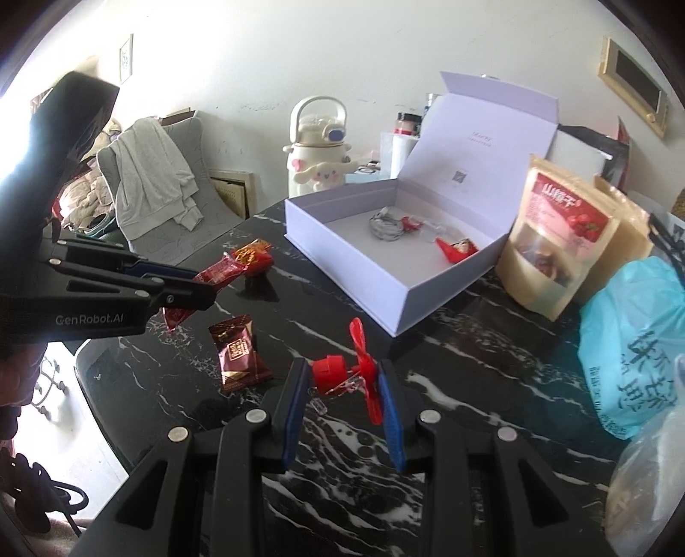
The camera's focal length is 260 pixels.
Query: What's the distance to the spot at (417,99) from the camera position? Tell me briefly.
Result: Close to 0.496 m.
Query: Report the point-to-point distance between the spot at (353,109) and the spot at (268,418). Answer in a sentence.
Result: My estimate is 0.756 m.
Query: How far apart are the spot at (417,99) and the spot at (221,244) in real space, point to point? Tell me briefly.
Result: Roughly 0.566 m.
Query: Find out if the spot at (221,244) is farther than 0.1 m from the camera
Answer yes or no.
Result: yes
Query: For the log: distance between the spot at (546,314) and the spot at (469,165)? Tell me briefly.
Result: 0.252 m or so.
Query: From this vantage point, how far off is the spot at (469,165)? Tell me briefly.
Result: Roughly 0.342 m.
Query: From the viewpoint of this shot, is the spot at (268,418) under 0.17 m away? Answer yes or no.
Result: yes
